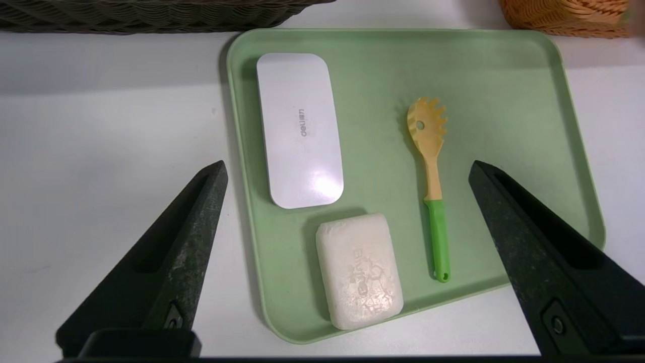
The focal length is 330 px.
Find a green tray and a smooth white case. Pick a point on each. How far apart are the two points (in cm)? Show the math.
Green tray: pixel (504, 76), depth ≈ 36.8 cm
Smooth white case: pixel (300, 131), depth ≈ 26.0 cm
Gap across the image ≈ 23.9 cm
Depth gap = 36.8 - 26.0 = 10.8 cm
Total distance = √(gap across the image² + depth gap²) = √(23.9² + 10.8²) = 26.2 cm
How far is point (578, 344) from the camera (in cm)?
6.9
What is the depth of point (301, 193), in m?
0.26
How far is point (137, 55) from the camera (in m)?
0.27
